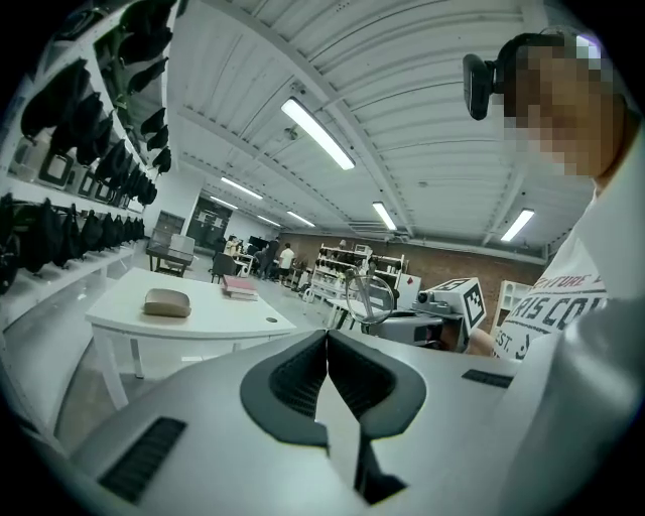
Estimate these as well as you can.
### Is the spot at pixel (375, 179) nearer than 5.3 m to the camera or not? True or false?
true

### how far away is the spot at pixel (417, 214) from the camera in this shot
Report lengths in m.
3.18

### How far is the spot at pixel (298, 278) from where the picture was taken, in m?
4.84

